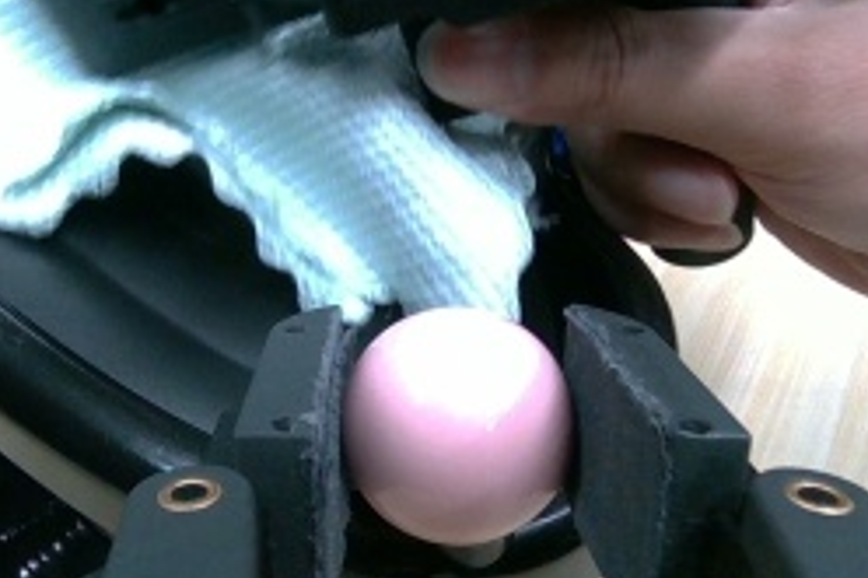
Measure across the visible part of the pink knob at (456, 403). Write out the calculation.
True span: about 2.8 cm
Edge pixels: (456, 310), (456, 555)
Span in the image = 555 - 310 = 245 px
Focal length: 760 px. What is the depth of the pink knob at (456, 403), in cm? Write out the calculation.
Distance from the camera = focal length * true span / span in the image = 760 * 2.8 / 245 = 8.7 cm
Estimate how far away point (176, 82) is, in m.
0.139
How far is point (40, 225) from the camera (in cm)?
12.6
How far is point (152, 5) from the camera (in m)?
0.134
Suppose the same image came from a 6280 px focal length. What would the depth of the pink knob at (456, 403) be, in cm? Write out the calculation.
Distance from the camera = focal length * true span / span in the image = 6280 * 2.8 / 245 = 71.8 cm
